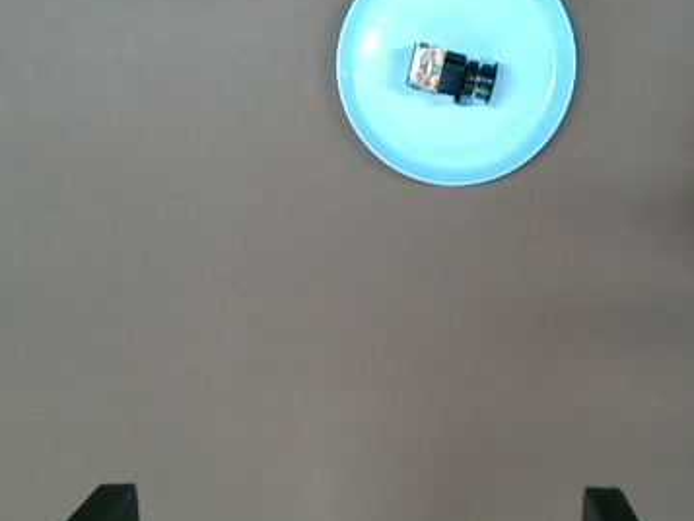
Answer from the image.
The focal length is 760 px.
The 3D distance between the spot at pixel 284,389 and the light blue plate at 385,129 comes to 24.5 centimetres.
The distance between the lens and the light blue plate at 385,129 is 60.4 centimetres.
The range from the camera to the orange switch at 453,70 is 56.6 centimetres.
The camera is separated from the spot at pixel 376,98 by 60.1 centimetres.
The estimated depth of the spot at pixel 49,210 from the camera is 66.2 centimetres.
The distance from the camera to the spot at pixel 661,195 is 59.5 centimetres.
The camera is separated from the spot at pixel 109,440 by 70.4 centimetres.
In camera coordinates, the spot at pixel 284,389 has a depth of 67.2 centimetres.
